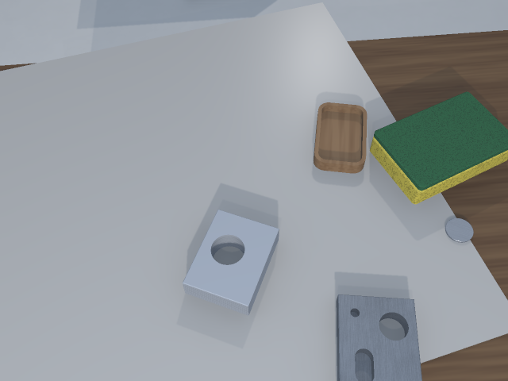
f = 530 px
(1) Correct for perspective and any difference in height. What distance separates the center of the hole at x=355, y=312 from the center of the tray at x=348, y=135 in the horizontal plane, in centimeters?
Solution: Roughly 16.5 centimeters
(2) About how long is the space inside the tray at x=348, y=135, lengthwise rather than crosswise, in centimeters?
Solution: Roughly 6.3 centimeters
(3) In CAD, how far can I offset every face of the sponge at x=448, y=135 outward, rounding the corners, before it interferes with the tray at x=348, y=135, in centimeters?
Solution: Roughly 0.4 centimeters
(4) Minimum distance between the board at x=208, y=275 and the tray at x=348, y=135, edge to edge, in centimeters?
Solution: Roughly 7.8 centimeters
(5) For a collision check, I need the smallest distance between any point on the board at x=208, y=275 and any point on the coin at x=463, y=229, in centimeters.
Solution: Roughly 13.3 centimeters
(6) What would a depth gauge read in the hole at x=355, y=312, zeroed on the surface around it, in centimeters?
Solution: Roughly 0.7 centimeters
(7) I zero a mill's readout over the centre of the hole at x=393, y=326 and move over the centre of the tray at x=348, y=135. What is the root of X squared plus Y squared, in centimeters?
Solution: Roughly 17.6 centimeters
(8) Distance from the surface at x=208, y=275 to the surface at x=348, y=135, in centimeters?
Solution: Roughly 18.5 centimeters
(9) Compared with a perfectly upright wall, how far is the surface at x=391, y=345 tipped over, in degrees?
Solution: Roughly 90°
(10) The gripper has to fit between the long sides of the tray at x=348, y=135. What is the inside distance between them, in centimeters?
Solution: Roughly 3.7 centimeters
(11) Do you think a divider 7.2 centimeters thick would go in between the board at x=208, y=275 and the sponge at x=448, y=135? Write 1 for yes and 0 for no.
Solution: 1
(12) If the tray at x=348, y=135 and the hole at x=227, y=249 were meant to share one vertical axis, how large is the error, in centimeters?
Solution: Roughly 15.3 centimeters
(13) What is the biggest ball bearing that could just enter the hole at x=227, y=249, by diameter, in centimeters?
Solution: Roughly 2.5 centimeters
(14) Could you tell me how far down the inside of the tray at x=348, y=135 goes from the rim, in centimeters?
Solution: Roughly 0.8 centimeters
